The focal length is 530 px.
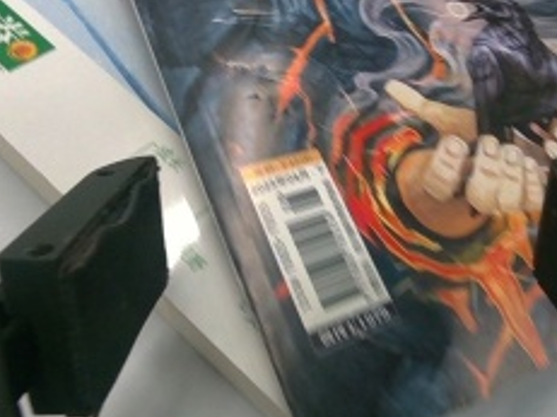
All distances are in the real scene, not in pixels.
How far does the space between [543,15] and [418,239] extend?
108 mm

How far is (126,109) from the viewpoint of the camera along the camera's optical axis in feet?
0.456

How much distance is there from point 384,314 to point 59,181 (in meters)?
0.081

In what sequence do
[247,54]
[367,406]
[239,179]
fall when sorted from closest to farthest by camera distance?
1. [367,406]
2. [239,179]
3. [247,54]

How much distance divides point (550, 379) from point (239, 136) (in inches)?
4.05

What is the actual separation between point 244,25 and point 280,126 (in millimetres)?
37

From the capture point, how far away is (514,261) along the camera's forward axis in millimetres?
123

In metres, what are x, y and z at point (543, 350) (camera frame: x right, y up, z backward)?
(0.060, -0.032, -0.114)

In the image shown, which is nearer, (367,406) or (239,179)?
(367,406)

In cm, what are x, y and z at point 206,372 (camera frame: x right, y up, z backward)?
(-1.7, -3.8, -12.5)

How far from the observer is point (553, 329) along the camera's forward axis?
11.6cm

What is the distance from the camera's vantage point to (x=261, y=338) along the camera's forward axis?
11.2 centimetres

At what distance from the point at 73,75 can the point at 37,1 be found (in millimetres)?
31

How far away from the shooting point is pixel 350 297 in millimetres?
114

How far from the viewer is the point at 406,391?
106 millimetres

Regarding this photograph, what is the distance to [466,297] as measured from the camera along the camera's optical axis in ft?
0.385

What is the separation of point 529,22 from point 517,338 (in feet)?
0.371

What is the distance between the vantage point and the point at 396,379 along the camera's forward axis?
0.350 ft

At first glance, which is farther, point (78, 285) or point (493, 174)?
point (493, 174)

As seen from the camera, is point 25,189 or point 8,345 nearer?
point 8,345

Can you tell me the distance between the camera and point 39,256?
0.233 feet

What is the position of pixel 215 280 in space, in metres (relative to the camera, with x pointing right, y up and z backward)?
(-0.014, -0.016, -0.118)

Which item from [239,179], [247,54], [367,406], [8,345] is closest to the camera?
[8,345]
